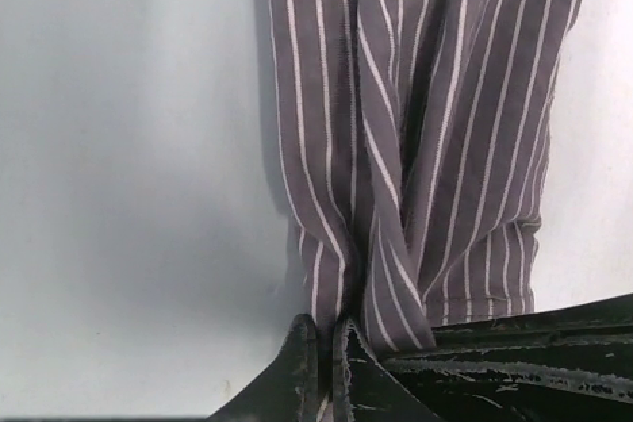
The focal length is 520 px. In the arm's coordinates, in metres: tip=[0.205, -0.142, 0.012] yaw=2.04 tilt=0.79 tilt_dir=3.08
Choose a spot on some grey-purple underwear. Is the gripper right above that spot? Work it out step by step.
Grey-purple underwear: pixel (418, 125)
Going straight down, the gripper lands at: (319, 328)
Gap right in the picture ≈ 0.024 m
Gap up in the picture ≈ 0.056 m
Picture right, in the arm's axes = (cos(yaw), sin(yaw)) = (cos(2.04), sin(2.04)) = (-0.452, 0.892)
Picture up, in the arm's axes = (-sin(yaw), cos(yaw)) = (-0.892, -0.452)
Move = gap right × picture right + gap up × picture up = 0.024 × (-0.452, 0.892) + 0.056 × (-0.892, -0.452) = (-0.061, -0.004) m
Goal = tip + move = (0.205, -0.142) + (-0.061, -0.004) = (0.144, -0.146) m
Length of the move = √((-0.061)² + (-0.004)²) = 0.061 m
Lined up (within 0.02 m)? 0.061 ≥ 0.02, so no
